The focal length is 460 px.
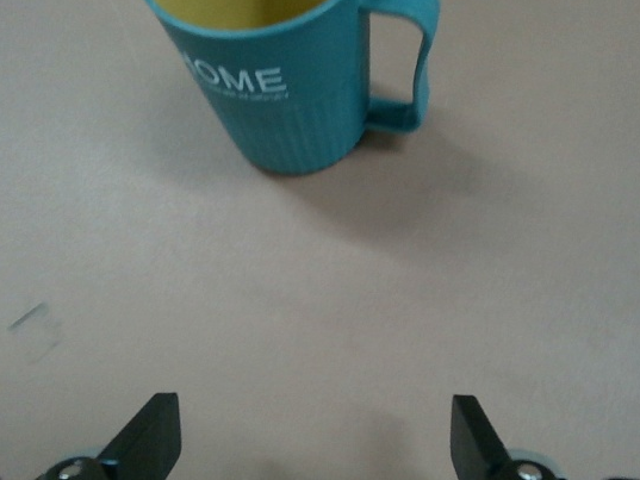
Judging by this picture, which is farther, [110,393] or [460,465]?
[110,393]

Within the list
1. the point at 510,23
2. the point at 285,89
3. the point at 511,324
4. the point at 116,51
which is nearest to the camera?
the point at 285,89

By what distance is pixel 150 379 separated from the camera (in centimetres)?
20.9

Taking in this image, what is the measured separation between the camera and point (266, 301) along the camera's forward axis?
215 millimetres

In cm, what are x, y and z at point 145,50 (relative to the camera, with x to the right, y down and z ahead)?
(-10.3, -11.2, 28.0)

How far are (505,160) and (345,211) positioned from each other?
84 mm

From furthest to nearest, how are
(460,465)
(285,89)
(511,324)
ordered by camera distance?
(511,324), (285,89), (460,465)

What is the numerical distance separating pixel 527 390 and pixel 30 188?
0.876 feet

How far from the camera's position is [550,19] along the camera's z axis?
9.84 inches

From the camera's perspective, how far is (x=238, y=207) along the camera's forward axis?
234 millimetres

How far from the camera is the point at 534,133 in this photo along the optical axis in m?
0.23

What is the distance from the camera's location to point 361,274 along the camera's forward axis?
0.700 ft

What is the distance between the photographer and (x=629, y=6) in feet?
0.81

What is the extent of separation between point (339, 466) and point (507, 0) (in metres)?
0.26

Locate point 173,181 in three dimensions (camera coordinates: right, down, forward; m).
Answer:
(-0.076, -0.030, 0.245)

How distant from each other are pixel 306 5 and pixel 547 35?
13.2 cm

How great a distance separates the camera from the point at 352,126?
0.22 meters

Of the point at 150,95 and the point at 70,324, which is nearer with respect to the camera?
the point at 70,324

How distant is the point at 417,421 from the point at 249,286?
3.76 inches

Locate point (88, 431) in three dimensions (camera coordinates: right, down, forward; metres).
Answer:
(-0.101, 0.084, 0.205)

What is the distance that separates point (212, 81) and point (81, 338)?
13.5 cm

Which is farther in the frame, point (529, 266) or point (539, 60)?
point (539, 60)

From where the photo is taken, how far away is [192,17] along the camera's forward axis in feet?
0.66
